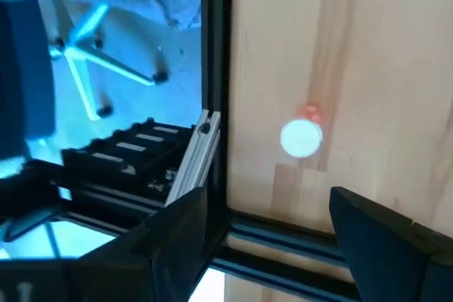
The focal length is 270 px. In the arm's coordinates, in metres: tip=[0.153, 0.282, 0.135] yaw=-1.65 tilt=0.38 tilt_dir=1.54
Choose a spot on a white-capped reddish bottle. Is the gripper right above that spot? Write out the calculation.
White-capped reddish bottle: at (301, 136)
Where the gripper would land: (309, 136)
Error right in the image ~ -0.005 m
Error up in the image ~ 0.000 m
Image right, in the arm's axes = (cos(yaw), sin(yaw)) = (cos(-1.65), sin(-1.65)) = (-0.079, -0.997)
Image up, in the arm's axes = (-sin(yaw), cos(yaw)) = (0.997, -0.079)
Move = error right * image right + error up * image up = -0.005 * (-0.079, -0.997) + 0.000 * (0.997, -0.079) = (0.000, 0.005) m
New position = tip + move = (0.153, 0.282) + (0.000, 0.005) = (0.153, 0.287) m
Distance to move = sqrt(0.000**2 + 0.005**2) = 0.005 m
Lined up (within 0.02 m)? 0.005 < 0.02, so yes
